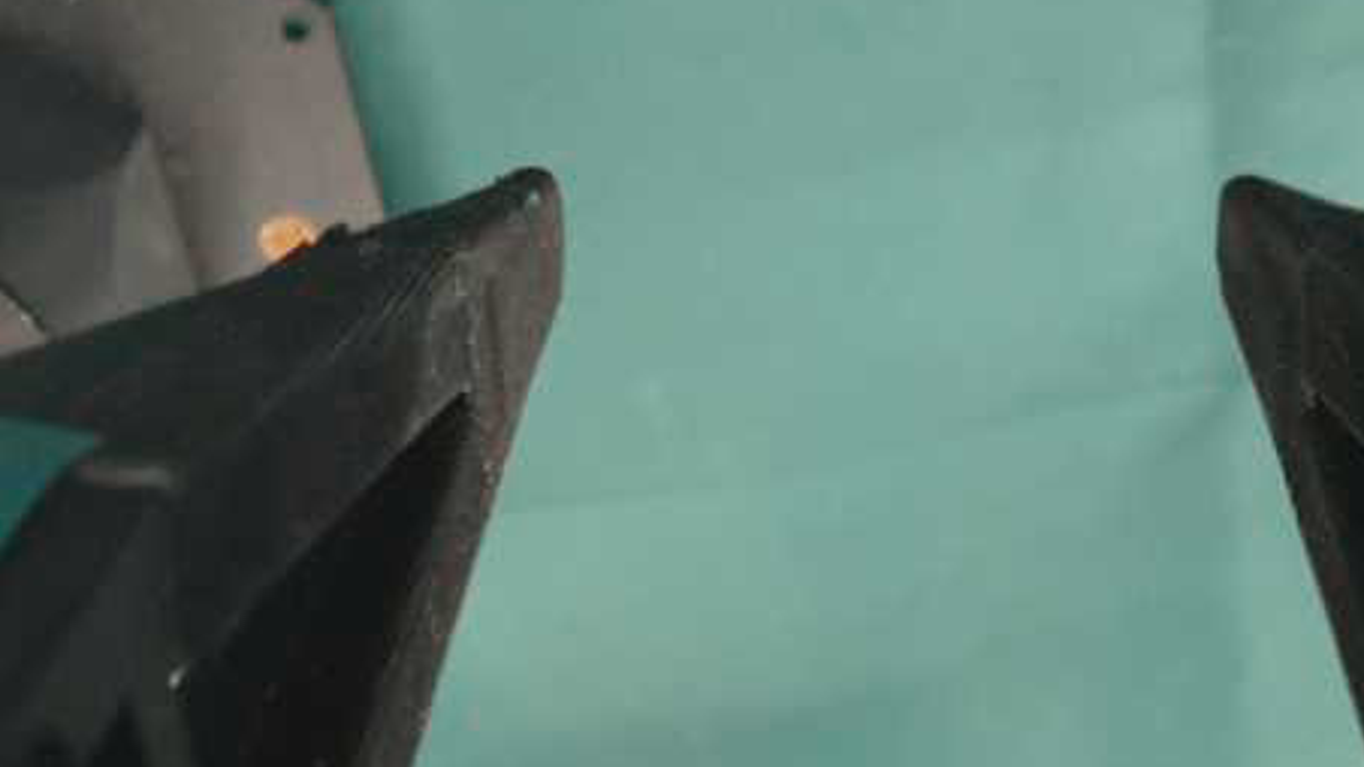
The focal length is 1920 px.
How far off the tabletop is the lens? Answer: 38.3 cm
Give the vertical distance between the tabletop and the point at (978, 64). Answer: 0.0 cm
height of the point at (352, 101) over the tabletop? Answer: 1.5 cm
